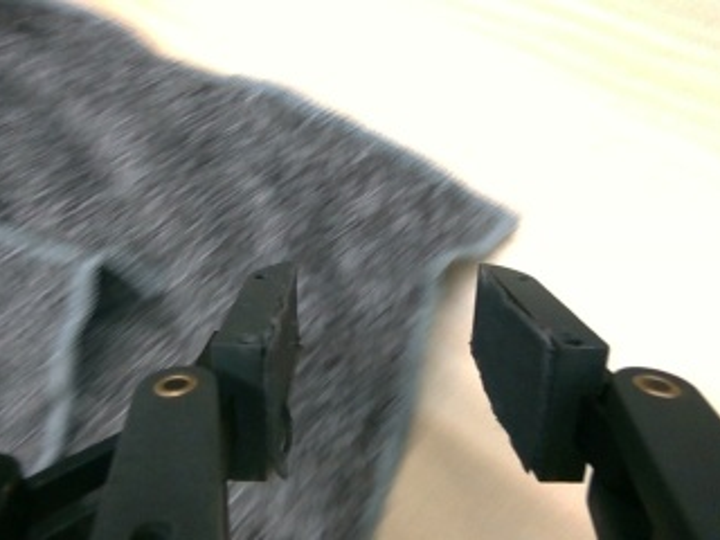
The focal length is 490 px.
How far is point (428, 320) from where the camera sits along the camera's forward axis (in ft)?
0.49

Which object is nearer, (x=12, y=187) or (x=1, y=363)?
(x=1, y=363)

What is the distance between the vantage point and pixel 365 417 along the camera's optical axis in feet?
0.44

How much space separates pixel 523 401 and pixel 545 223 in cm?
10.4

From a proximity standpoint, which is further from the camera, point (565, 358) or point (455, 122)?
point (455, 122)

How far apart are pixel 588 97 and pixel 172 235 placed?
162 mm

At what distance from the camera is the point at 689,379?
0.478ft

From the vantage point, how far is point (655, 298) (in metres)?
0.16

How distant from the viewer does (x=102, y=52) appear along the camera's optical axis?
210mm

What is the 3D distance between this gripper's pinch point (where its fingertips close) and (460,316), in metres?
0.05

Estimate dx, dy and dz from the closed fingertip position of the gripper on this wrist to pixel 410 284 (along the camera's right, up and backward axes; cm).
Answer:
(1.0, 0.2, -4.2)

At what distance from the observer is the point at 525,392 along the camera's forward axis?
76mm

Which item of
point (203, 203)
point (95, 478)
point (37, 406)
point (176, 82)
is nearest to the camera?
point (95, 478)

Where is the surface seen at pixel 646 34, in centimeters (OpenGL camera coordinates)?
(11.4, 9.4, -19.7)

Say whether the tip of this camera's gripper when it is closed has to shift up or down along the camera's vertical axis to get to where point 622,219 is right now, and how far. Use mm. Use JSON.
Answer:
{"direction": "up", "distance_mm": 23}

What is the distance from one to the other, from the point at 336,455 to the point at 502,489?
0.05m

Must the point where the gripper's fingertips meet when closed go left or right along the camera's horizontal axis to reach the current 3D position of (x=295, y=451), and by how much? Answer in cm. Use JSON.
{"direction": "left", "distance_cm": 2.2}

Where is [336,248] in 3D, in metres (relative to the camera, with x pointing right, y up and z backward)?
(-0.008, 0.007, -0.164)

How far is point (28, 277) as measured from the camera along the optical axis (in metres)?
0.17

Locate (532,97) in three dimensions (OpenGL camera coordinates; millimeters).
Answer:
(66, 66, -188)

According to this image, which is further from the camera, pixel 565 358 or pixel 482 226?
pixel 482 226

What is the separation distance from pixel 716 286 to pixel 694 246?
0.57 inches

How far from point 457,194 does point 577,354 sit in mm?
108

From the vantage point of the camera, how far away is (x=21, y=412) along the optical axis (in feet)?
0.47

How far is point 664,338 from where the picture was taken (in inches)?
5.94

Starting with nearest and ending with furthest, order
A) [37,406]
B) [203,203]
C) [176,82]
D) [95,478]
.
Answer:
[95,478]
[37,406]
[203,203]
[176,82]

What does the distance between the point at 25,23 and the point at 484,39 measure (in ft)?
0.68
